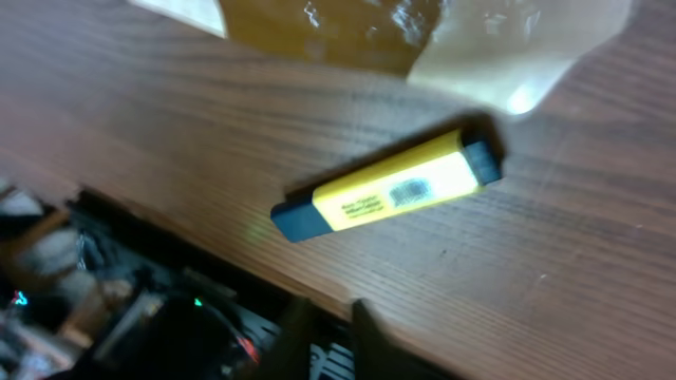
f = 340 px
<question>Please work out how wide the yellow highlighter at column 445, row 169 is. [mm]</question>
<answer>25 mm.</answer>
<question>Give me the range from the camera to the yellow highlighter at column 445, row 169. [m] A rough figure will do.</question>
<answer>0.13 m.</answer>
